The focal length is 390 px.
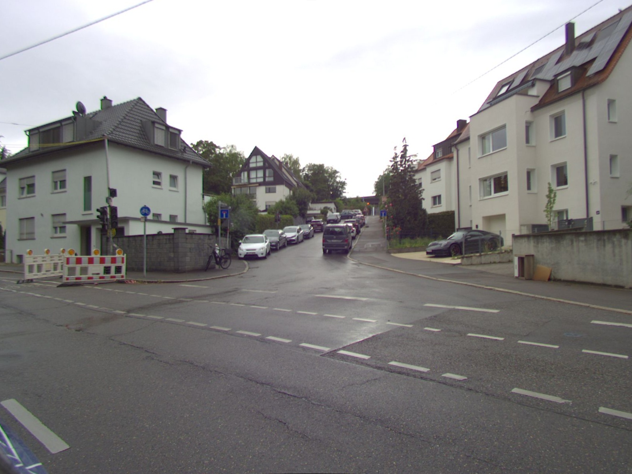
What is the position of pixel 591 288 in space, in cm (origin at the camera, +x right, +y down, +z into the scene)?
(731, 132, 1049)

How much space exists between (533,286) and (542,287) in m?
0.23

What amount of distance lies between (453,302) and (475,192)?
73.1 feet

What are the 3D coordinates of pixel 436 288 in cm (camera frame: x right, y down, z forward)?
(340, 141, 1118)

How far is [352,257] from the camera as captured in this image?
1008 inches

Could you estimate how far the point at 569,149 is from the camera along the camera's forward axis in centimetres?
2305

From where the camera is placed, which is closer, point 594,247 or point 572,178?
point 594,247

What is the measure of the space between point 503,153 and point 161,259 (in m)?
21.9

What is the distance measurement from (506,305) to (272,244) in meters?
23.0

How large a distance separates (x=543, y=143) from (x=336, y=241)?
14.4 metres

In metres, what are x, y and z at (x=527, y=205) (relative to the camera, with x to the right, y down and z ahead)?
(13.38, -1.94, 24.98)

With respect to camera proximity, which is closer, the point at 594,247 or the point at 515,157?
the point at 594,247

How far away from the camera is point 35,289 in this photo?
13.6m

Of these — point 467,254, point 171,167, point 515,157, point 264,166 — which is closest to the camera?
point 467,254

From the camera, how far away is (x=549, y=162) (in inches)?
959

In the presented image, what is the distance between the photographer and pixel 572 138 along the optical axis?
2282 cm

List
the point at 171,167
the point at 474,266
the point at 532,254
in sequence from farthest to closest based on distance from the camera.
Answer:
1. the point at 171,167
2. the point at 474,266
3. the point at 532,254

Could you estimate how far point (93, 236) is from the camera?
76.5ft

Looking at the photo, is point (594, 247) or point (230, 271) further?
point (230, 271)

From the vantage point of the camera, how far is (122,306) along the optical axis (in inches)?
386

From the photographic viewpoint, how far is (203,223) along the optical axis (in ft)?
102

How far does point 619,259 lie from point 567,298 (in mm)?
3057

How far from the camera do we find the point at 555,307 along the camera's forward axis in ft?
26.0
